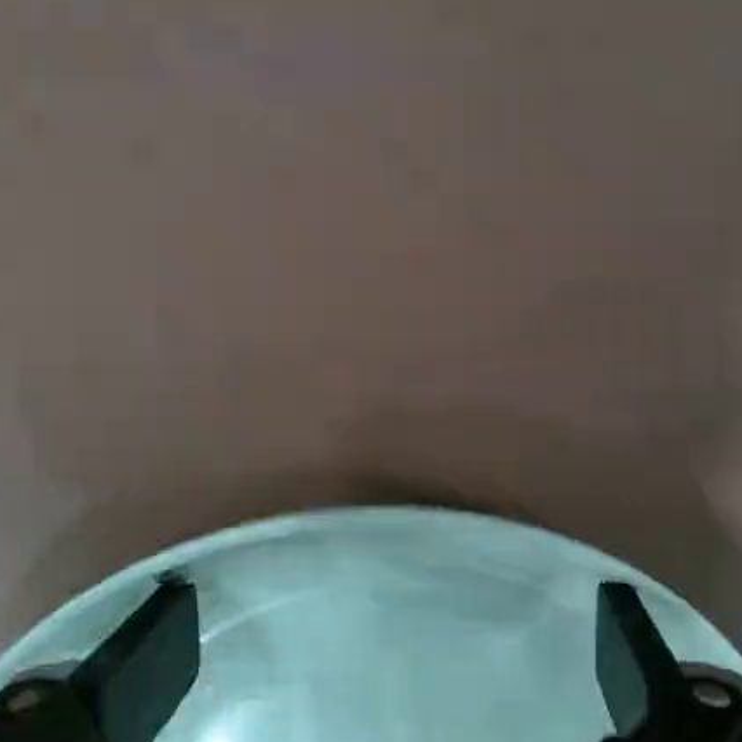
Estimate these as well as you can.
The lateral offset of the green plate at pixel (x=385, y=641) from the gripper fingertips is 0.004 metres to the left.
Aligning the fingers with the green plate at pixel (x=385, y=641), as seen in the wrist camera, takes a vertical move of 0.011 metres down.
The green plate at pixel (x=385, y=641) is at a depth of 0.153 metres.
